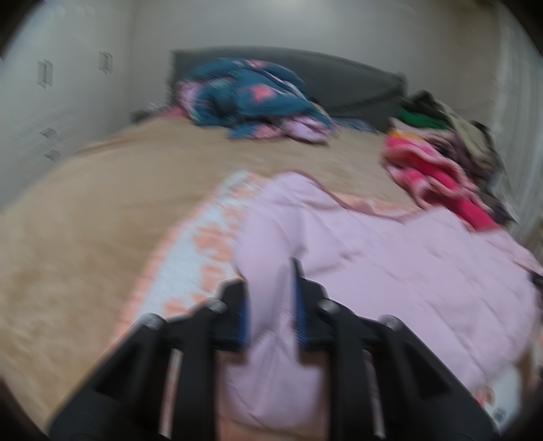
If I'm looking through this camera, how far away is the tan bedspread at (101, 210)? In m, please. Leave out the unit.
0.361
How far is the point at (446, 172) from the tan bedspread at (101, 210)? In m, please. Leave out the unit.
0.983
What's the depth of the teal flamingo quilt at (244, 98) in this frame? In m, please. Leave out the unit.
0.846
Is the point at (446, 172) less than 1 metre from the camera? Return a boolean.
true
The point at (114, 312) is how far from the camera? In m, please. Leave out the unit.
0.191
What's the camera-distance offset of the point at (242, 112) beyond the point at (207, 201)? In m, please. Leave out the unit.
0.439
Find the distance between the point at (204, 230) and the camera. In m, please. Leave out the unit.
0.338
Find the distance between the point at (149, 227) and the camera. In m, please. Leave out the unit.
0.336
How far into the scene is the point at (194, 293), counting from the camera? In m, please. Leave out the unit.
0.239
